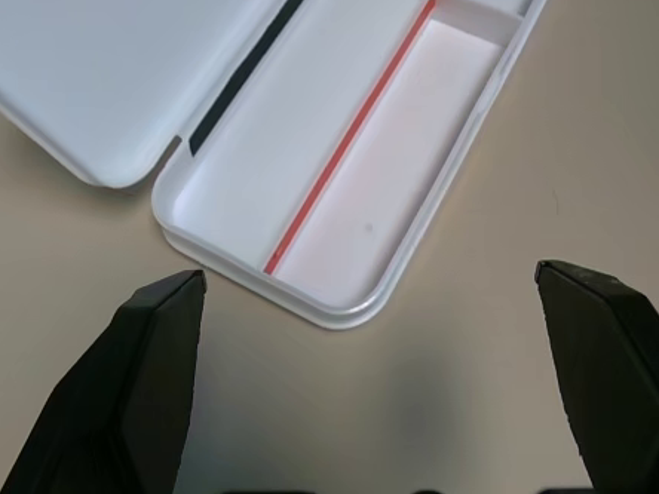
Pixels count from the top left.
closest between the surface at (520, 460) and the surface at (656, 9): the surface at (520, 460)
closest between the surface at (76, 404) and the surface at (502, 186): the surface at (76, 404)
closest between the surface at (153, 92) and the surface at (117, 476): the surface at (117, 476)
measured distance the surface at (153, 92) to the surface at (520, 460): 16.8 centimetres
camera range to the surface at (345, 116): 22.2 centimetres
